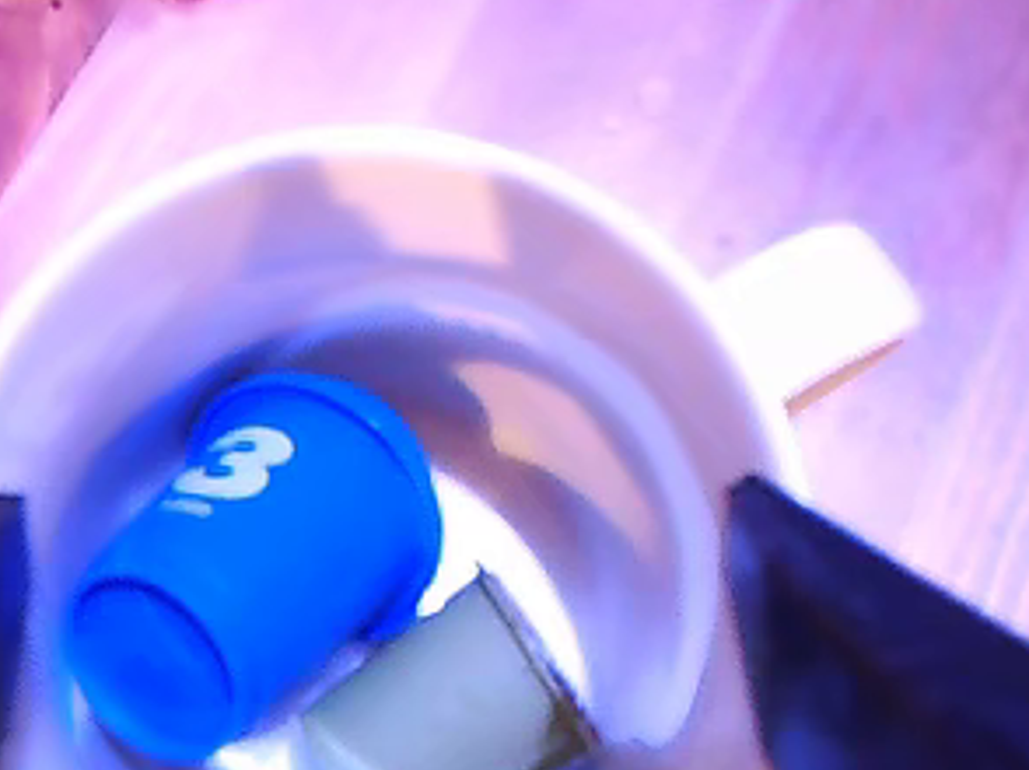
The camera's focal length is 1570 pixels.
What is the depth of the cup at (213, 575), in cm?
17.9
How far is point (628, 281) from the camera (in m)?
0.161
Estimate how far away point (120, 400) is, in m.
0.174
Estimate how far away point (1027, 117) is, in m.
0.245
